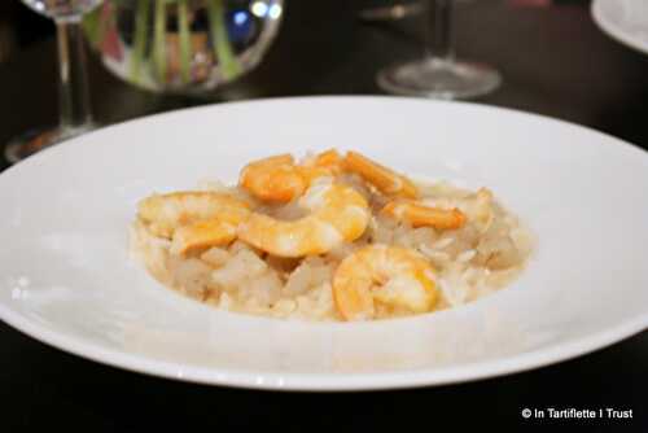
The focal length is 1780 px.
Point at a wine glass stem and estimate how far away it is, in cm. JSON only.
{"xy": [73, 75], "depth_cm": 94.1}
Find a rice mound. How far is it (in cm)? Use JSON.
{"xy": [314, 275], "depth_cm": 68.0}
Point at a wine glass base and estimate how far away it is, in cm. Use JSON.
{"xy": [439, 79], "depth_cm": 103.6}
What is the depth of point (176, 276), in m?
0.689
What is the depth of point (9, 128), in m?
0.938
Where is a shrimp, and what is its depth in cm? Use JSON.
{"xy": [314, 227], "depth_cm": 68.5}
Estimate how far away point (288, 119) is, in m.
0.819
